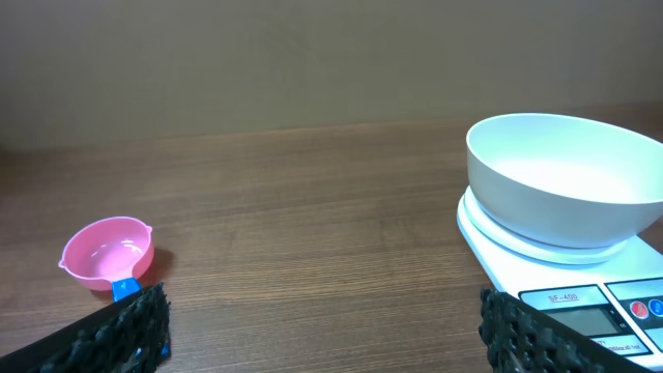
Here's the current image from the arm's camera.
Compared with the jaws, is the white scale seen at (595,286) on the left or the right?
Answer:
right
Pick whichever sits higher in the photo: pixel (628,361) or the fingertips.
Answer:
the fingertips
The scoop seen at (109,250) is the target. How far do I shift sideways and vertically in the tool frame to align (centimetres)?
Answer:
22.7 cm to the left, 13.5 cm down
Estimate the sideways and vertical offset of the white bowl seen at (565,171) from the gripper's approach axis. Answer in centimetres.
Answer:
24.9 cm to the right, 6.9 cm down
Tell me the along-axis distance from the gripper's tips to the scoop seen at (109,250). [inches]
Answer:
8.1 in
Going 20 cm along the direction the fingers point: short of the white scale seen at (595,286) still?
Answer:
nope
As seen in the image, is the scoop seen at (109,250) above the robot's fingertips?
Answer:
yep
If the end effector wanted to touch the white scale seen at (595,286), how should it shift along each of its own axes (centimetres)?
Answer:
21.3 cm to the right, 11.7 cm down, 13.6 cm forward
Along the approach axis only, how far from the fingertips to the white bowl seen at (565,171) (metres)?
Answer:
0.257 m
